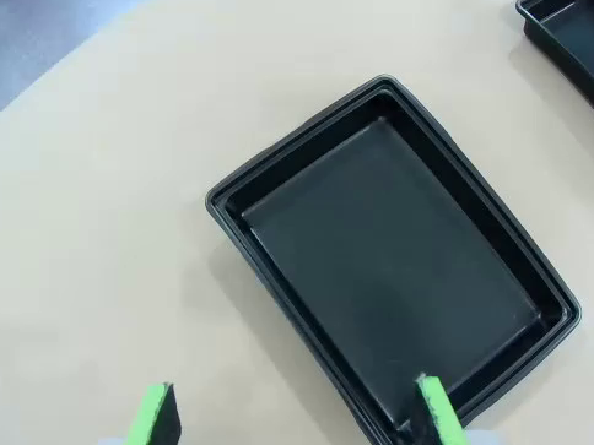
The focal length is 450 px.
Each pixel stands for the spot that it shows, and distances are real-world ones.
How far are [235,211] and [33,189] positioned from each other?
0.573 ft

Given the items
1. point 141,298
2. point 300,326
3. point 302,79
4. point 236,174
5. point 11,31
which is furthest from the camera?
point 11,31

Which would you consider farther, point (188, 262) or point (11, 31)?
point (11, 31)

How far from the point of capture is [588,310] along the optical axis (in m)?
0.240

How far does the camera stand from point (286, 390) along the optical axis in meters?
0.250

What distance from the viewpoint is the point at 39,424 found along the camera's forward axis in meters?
0.259

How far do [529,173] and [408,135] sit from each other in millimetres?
87

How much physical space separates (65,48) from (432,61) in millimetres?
1594

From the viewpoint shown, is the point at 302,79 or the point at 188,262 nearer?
the point at 188,262

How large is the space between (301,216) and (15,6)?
2064 mm

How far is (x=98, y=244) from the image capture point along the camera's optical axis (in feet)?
0.940

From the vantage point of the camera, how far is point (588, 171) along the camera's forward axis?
0.262 meters

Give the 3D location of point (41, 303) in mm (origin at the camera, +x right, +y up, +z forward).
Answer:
(-186, -56, 281)

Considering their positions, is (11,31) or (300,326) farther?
(11,31)

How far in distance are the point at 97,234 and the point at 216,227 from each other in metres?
0.089

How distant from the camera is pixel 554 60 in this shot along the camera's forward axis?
0.281 metres

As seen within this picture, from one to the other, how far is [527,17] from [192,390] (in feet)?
1.124

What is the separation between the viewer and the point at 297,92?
29.7 centimetres

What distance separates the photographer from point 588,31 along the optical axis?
288 millimetres

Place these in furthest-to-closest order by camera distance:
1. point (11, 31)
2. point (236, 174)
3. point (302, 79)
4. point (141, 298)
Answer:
1. point (11, 31)
2. point (302, 79)
3. point (141, 298)
4. point (236, 174)

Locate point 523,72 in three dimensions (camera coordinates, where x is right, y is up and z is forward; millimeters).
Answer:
(166, 113, 285)

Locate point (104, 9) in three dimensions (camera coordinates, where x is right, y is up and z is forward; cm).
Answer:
(-73.1, 83.3, 145.9)

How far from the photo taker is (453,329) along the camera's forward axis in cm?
24.7
